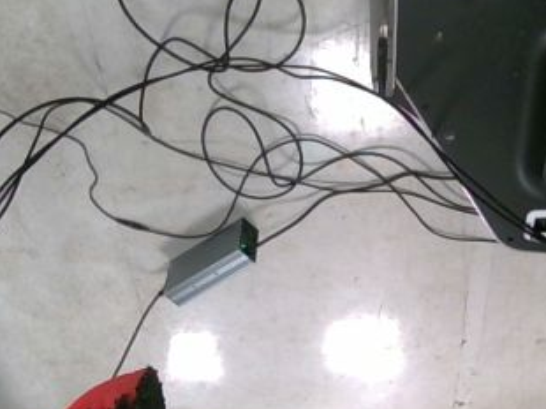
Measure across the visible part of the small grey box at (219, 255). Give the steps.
Real size ~ 22.0 cm
Opposite edges: (164, 289), (256, 234)
Apparent size = sqrt((256 - 164)**2 + (289 - 234)**2) = 107 px
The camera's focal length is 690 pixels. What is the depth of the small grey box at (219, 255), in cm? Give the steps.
Depth = focal length * real size / apparent size = 690 * 22.0 / 107 = 141.9 cm
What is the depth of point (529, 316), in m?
1.68
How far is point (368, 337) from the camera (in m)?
1.70
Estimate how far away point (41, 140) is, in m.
1.26
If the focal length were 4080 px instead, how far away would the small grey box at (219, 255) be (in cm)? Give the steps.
Depth = focal length * real size / apparent size = 4080 * 22.0 / 107 = 838.9 cm
